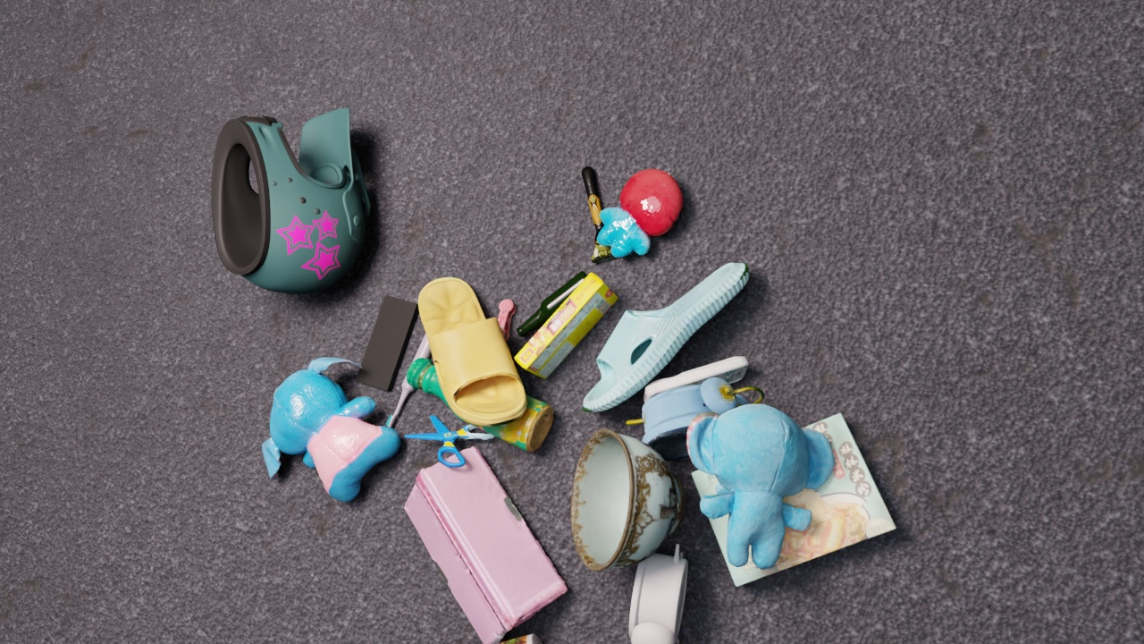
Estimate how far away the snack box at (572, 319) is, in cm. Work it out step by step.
Edge pixels: (605, 283), (526, 370)
Physical size ≈ 15.6 cm
Apparent size = √((605 − 526)² + (370 − 283)²) = 118 px
Focal length ≈ 820 px
Depth = focal length × physical size / apparent size = 820 × 15.6 / 118 = 108.4 cm
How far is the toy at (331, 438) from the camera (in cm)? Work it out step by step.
Edge pixels: (336, 357), (337, 500)
Physical size ≈ 20.2 cm
Apparent size = √((337 − 336)² + (500 − 357)²) = 143 px
Depth = focal length × physical size / apparent size = 820 × 20.2 / 143 = 115.8 cm
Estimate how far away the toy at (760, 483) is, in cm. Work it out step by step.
Edge pixels: (760, 404), (760, 568)
Physical size ≈ 18.5 cm
Apparent size = 568 − 404 = 164 px
Depth = focal length × physical size / apparent size = 820 × 18.5 / 164 = 92.5 cm
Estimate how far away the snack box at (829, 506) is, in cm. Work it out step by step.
Edge pixels: (713, 532), (869, 470)
Physical size ≈ 19.8 cm
Apparent size = √((869 − 713)² + (532 − 470)²) = 168 px
Depth = focal length × physical size / apparent size = 820 × 19.8 / 168 = 96.6 cm
